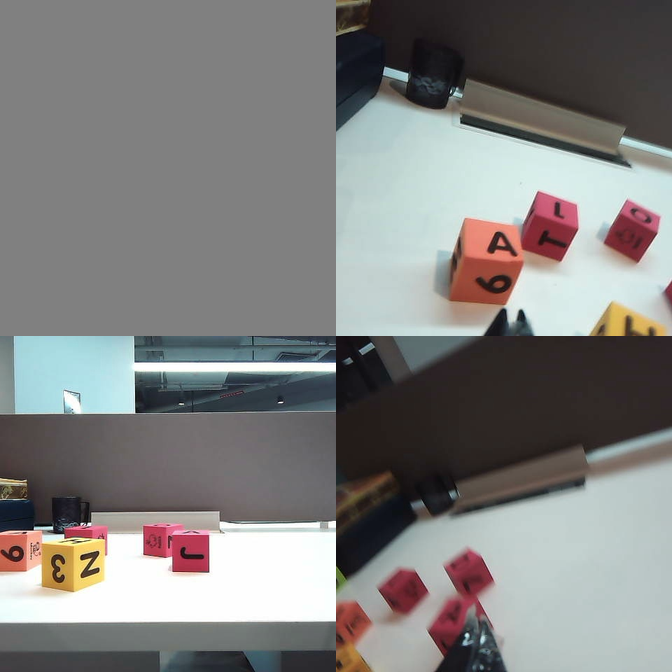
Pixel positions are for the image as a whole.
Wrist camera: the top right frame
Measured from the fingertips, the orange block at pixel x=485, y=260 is 189 millimetres away.
